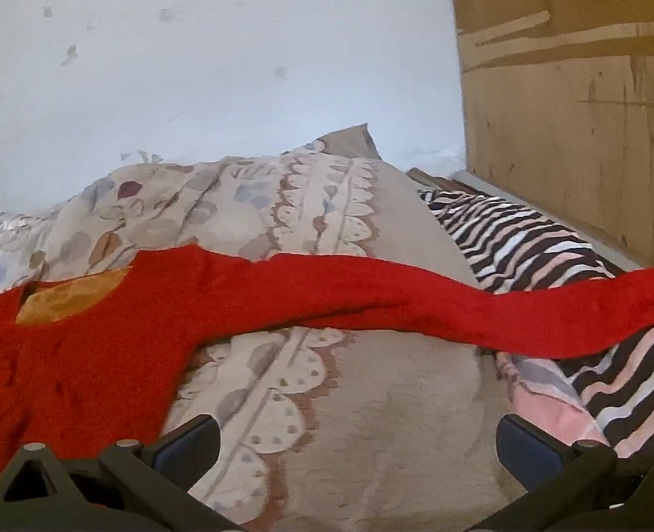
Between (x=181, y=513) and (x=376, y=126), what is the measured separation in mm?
1412

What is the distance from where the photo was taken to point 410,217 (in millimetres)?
523

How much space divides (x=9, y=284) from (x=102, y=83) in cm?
106.5

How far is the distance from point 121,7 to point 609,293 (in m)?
1.620

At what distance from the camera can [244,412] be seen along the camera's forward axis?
9.38 inches

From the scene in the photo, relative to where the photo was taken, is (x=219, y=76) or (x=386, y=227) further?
(x=219, y=76)

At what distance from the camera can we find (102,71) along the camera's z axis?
126.2cm

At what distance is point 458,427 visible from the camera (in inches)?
8.33

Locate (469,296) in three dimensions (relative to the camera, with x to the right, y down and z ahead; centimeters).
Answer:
(12.3, 2.5, 35.3)

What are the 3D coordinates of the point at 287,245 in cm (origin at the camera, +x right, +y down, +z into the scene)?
(-4.4, -2.3, 47.7)

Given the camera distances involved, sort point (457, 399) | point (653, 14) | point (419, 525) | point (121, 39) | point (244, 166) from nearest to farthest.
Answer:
point (419, 525), point (457, 399), point (653, 14), point (244, 166), point (121, 39)

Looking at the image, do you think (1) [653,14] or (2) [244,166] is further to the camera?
(2) [244,166]

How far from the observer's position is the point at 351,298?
33.8cm

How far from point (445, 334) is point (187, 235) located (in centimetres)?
36.8

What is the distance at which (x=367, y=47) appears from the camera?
1.272 metres

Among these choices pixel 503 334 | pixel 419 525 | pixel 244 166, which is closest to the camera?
pixel 419 525

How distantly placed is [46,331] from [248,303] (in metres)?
0.213

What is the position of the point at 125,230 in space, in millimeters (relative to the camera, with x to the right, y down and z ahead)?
(-281, -54, 549)

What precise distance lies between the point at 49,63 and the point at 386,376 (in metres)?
1.691

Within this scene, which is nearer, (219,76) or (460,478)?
(460,478)

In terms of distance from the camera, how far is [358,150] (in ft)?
3.744

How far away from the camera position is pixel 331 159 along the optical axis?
0.716 m

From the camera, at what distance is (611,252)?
553mm
